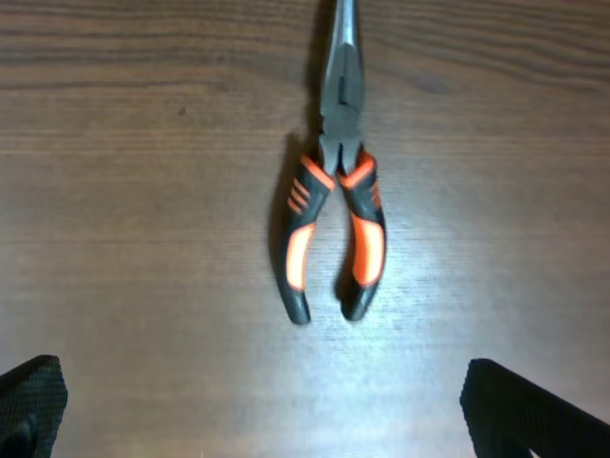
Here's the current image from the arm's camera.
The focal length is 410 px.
depth reading for the surface at (19, 423)	0.074 m.
camera range gap the surface at (272, 345) over the surface at (272, 69)	0.070 m.
the surface at (336, 379) vs the surface at (73, 242) depth delta	0.074 m.
the surface at (42, 208) z distance from camera	0.181 m.
the surface at (158, 336) depth value	0.226 m.
